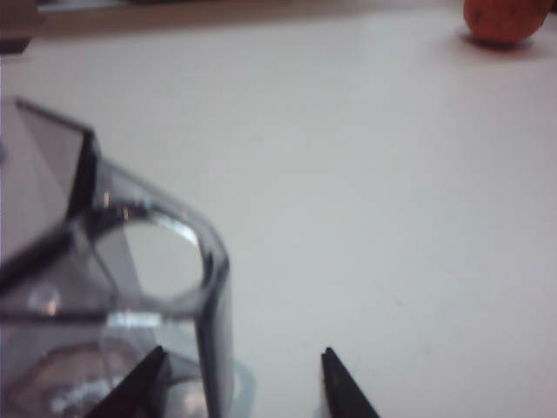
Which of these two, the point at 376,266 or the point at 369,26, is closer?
the point at 376,266

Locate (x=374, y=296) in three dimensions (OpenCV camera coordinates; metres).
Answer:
(0.042, 0.041, 0.183)

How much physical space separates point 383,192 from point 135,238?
0.144 meters

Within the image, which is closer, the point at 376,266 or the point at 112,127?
the point at 376,266

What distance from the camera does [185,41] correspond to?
0.421 meters

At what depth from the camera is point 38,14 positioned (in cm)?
45.6

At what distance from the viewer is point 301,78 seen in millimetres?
352

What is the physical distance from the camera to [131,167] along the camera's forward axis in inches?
10.13

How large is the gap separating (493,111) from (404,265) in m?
0.183

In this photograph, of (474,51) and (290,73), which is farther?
(474,51)

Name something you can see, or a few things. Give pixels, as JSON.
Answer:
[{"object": "water cup", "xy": [131, 262]}]

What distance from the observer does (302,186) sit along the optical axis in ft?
0.793

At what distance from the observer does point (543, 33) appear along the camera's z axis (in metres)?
0.434

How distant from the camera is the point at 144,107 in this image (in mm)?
315

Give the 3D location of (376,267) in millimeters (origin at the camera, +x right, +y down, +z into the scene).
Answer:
(46, 30, 196)

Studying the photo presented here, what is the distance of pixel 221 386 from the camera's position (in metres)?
0.151

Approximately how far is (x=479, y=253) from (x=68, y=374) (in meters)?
0.193

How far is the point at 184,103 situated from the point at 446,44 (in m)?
0.275
